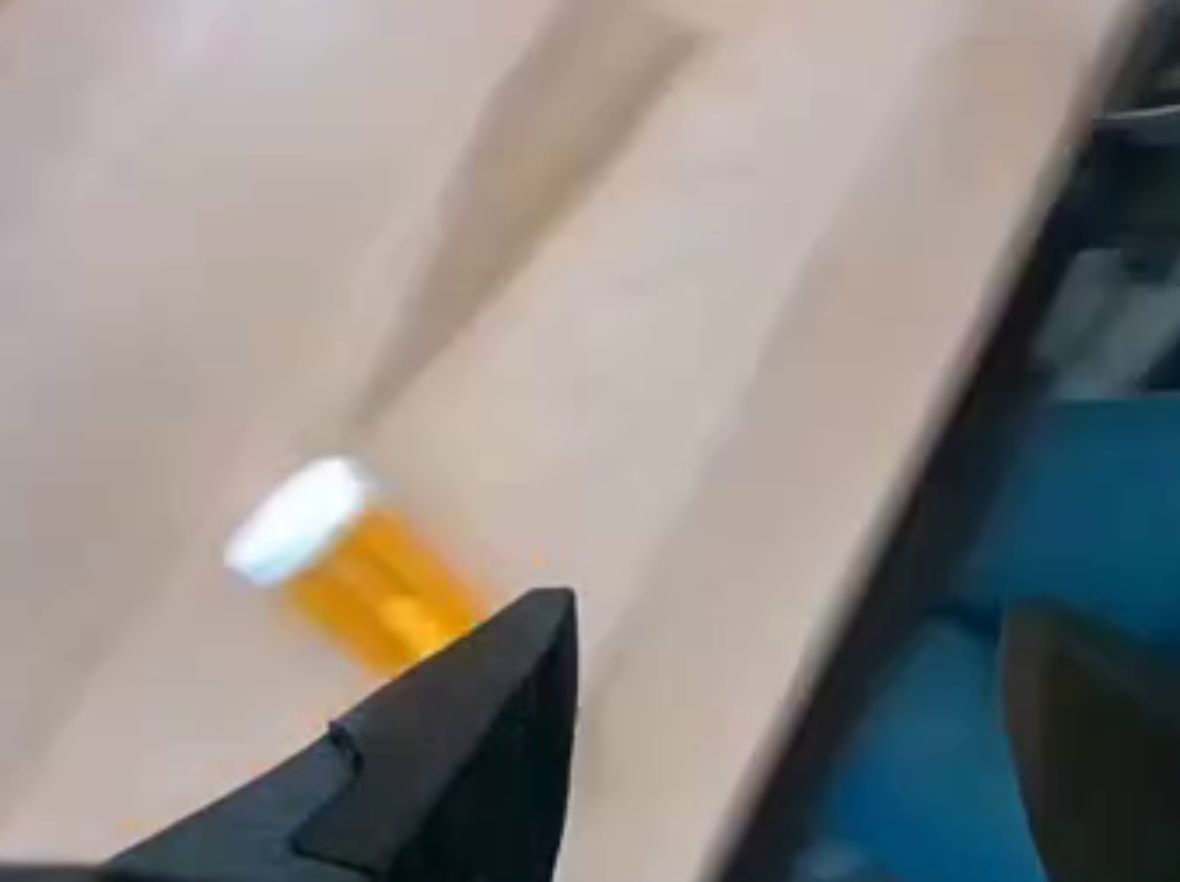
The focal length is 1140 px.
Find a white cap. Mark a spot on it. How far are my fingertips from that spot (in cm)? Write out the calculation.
Where the fingertips would meet: pixel (812, 648), depth: about 11.0 cm
White cap: pixel (292, 530), depth: about 21.8 cm
Forward = object depth - fingertip depth = 21.8 - 11.0 = 10.8 cm
Right of the fingertips: about -9.0 cm
Down from the fingertips: about -0.4 cm
Distance = sqrt(forward^2 + right^2 + down^2) = sqrt(10.8^2 + (-9.0)^2 + (-0.4)^2) = 14.1 cm
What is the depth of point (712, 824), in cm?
26.7
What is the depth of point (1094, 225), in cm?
30.3
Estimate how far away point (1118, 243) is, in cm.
29.7
